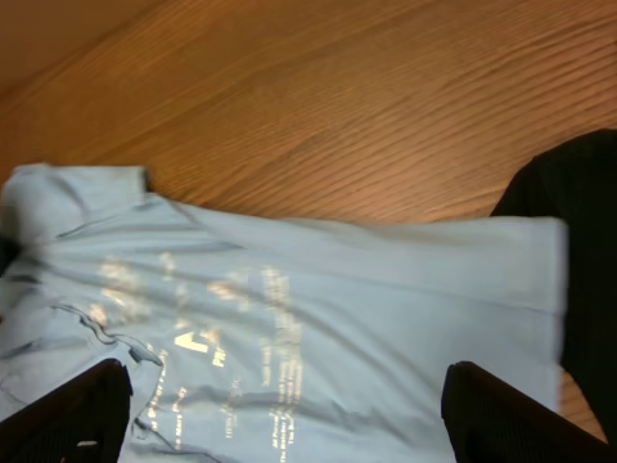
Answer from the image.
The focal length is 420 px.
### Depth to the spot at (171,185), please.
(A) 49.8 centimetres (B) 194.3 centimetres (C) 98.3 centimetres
(A)

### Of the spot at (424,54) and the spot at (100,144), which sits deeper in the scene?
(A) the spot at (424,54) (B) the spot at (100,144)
(B)

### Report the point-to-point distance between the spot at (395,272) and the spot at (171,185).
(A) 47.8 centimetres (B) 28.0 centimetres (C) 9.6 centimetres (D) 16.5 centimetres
(B)

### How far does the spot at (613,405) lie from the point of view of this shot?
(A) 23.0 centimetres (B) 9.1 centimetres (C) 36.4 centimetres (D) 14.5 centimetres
(C)

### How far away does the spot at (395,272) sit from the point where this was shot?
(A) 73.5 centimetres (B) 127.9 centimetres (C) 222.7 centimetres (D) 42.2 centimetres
(D)

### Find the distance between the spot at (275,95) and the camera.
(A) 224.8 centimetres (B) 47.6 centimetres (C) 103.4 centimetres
(B)

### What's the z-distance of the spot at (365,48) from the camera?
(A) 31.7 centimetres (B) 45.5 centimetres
(B)

